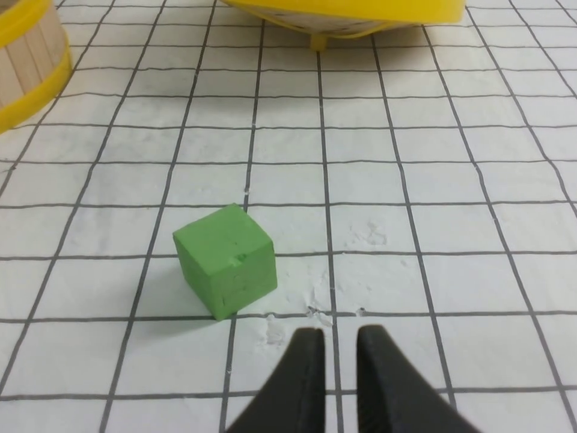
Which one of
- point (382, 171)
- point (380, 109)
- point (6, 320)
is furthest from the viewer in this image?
point (380, 109)

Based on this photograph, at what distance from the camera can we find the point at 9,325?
0.818 ft

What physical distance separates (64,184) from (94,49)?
180 mm

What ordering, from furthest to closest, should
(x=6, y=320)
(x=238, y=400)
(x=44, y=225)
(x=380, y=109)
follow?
(x=380, y=109) > (x=44, y=225) > (x=6, y=320) > (x=238, y=400)

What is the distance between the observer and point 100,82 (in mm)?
414

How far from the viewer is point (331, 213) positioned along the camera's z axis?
30.0 centimetres

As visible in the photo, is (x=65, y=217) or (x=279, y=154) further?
(x=279, y=154)

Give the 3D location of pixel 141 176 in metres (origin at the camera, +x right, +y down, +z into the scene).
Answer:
(-0.087, -0.024, 0.329)

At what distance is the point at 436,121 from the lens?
369mm

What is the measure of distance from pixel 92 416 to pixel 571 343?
202 mm

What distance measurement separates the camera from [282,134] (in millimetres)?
360

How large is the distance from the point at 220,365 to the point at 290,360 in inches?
5.59

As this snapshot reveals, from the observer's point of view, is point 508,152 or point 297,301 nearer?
point 297,301

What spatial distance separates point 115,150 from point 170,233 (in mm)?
90

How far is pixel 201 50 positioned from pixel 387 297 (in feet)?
0.948

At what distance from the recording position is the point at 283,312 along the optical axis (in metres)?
0.250

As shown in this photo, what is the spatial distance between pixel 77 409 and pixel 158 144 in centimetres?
18.3

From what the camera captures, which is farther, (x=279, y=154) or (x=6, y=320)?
(x=279, y=154)

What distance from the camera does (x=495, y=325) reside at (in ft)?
0.793

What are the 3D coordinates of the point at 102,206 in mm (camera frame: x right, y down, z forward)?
(-104, -5, 309)

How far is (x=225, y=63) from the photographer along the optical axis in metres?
0.437

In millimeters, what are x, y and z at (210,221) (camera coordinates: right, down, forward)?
(-35, 2, 246)

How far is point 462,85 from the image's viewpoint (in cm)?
40.4
